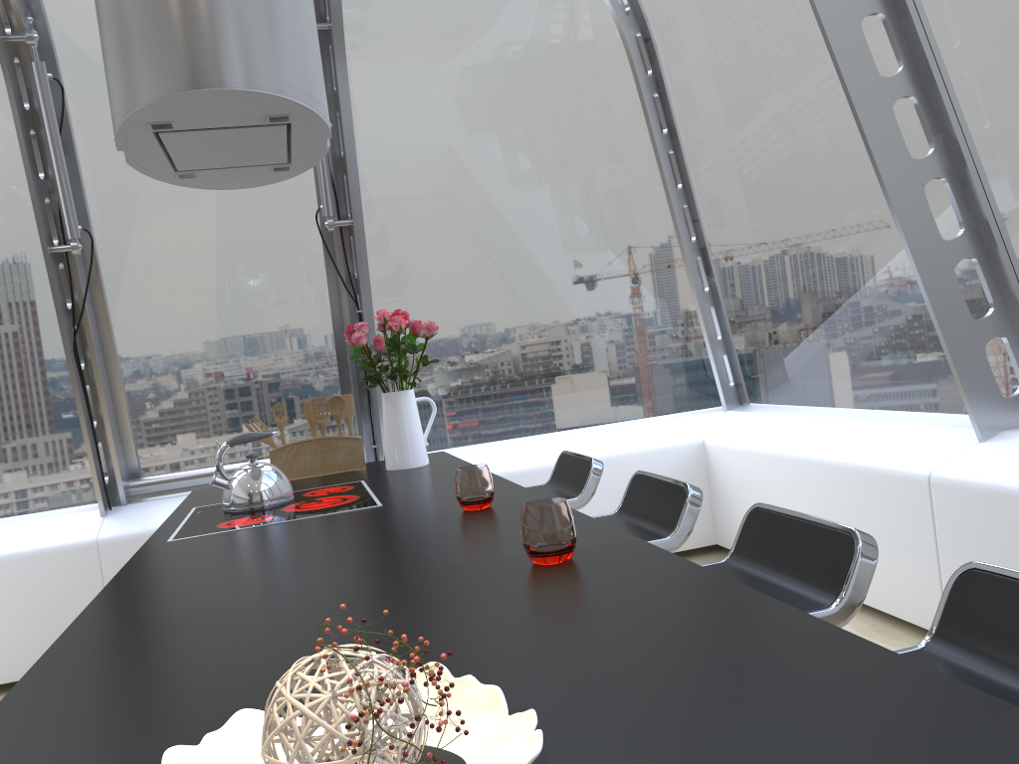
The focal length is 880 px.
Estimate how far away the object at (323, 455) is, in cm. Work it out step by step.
Edge pixels: (270, 461), (363, 447)
Actual size ≈ 36.6 cm
Size in pixels = √((363 - 270)² + (461 - 447)²) = 94 px
Distance = focal length × actual size / size in pixels = 880 × 36.6 / 94 = 342.6 cm
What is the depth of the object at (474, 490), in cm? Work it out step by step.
Edge pixels: (474, 464), (474, 510)
Actual size ≈ 11.5 cm
Size in pixels = 510 - 464 = 46 px
Distance = focal length × actual size / size in pixels = 880 × 11.5 / 46 = 220.0 cm
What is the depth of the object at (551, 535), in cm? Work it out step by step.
Edge pixels: (548, 498), (548, 565)
Actual size ≈ 11.7 cm
Size in pixels = 565 - 498 = 67 px
Distance = focal length × actual size / size in pixels = 880 × 11.7 / 67 = 153.7 cm
